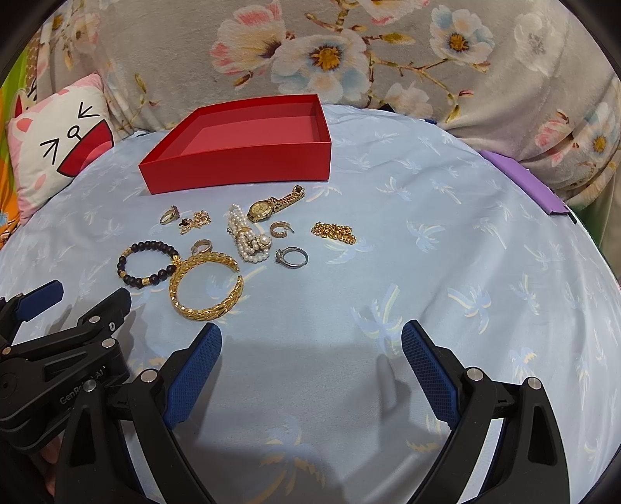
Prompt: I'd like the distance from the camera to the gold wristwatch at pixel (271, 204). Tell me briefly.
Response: The depth of the gold wristwatch at pixel (271, 204) is 224 mm.

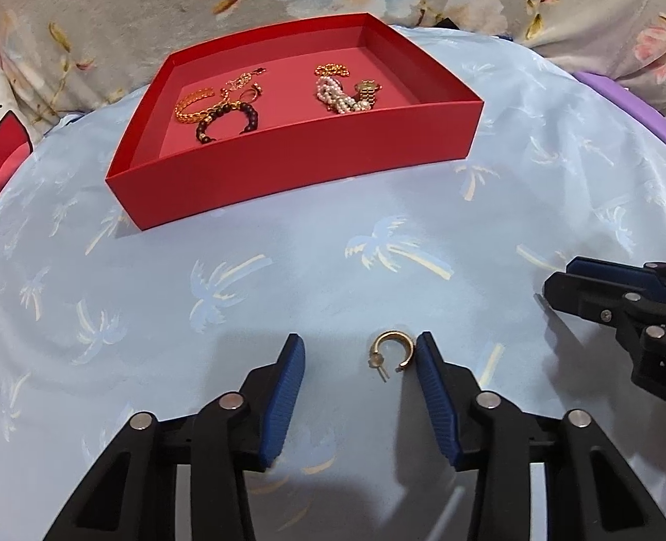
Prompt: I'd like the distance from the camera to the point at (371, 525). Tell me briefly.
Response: The depth of the point at (371, 525) is 84 mm.

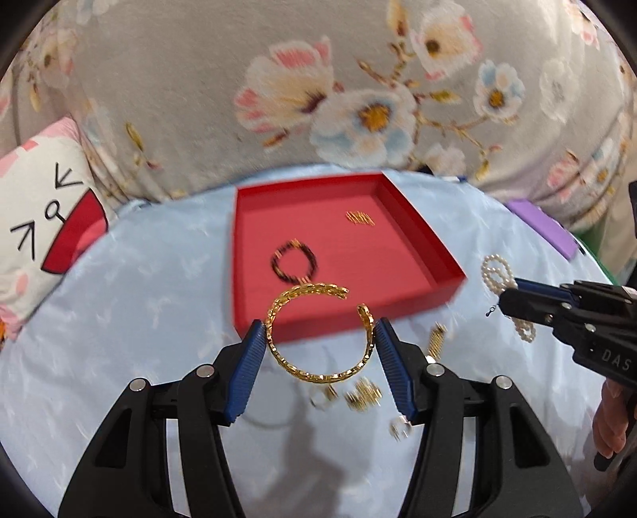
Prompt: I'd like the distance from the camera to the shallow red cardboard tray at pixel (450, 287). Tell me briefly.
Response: The depth of the shallow red cardboard tray at pixel (450, 287) is 232 mm.

